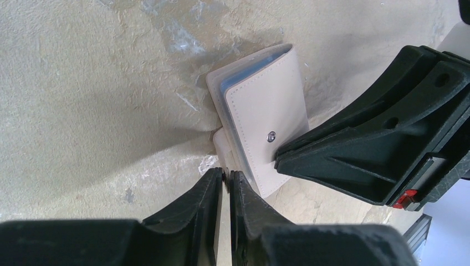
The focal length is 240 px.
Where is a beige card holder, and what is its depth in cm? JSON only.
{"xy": [260, 105], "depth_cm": 16.6}
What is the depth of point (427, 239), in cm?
67.7
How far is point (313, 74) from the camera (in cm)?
23.5
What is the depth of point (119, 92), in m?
0.141
